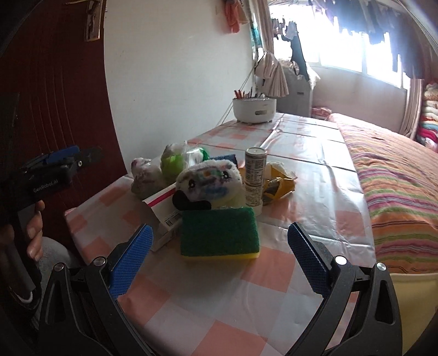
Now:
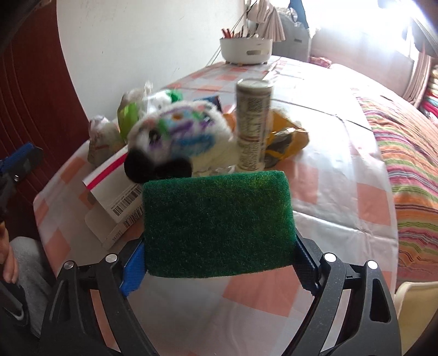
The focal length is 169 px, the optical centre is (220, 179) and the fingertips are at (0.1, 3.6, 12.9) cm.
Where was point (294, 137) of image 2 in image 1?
[281, 184]
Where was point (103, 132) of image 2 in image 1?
[149, 171]
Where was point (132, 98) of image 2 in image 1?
[174, 149]
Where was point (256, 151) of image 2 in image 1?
[260, 192]
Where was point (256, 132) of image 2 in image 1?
[260, 180]
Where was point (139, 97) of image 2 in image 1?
[182, 150]
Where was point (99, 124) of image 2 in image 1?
[143, 164]
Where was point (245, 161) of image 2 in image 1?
[252, 200]
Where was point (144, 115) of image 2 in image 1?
[186, 164]
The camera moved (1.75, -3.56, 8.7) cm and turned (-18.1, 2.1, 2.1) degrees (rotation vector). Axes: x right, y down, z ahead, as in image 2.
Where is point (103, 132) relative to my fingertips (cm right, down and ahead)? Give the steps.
Same point in image 1: (149, 171)
Lens distortion: too large to triangulate
Estimated depth ≈ 18.9 cm
Right of the camera ≈ -16.4 cm
Down from the camera ≈ -6.6 cm
Offset = (right, down, depth) − fingertips = (-16.4, -6.6, 18.9) − (0.1, 3.6, 12.9) = (-16.5, -10.2, 6.0) cm
Between the fingers? no
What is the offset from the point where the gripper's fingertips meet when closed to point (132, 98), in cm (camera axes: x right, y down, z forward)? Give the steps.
Same point in image 1: (174, 149)
Lens distortion: too large to triangulate
Estimated depth ≈ 18.0 cm
Right of the camera ≈ -11.5 cm
Down from the camera ≈ -10.6 cm
Offset = (right, down, depth) − fingertips = (-11.5, -10.6, 18.0) − (0.1, 3.6, 12.9) = (-11.6, -14.2, 5.1) cm
Between the fingers? no
